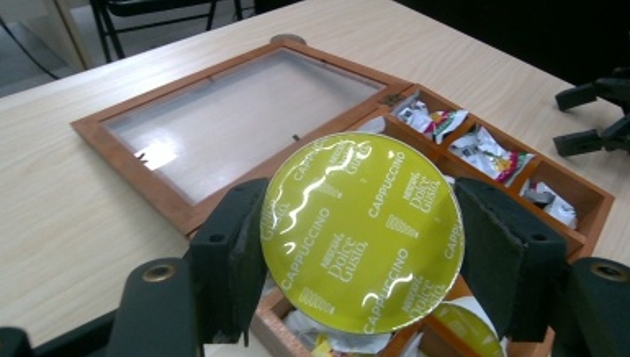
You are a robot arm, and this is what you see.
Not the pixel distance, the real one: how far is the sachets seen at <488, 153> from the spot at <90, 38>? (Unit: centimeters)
169 centimeters
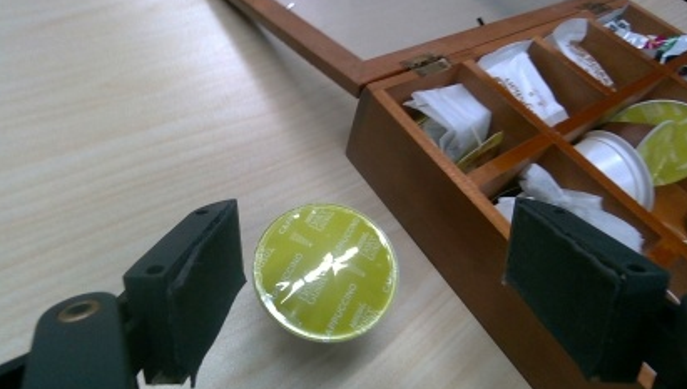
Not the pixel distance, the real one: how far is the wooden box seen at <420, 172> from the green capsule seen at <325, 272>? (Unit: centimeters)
6 centimeters
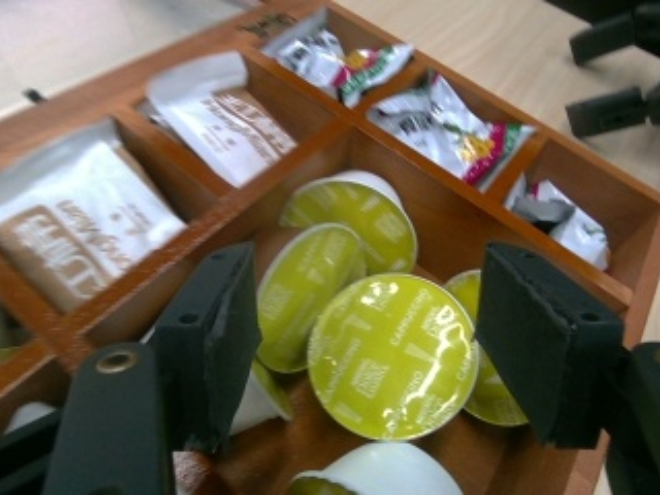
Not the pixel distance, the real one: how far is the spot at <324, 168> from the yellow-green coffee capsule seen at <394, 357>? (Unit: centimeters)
8 centimeters
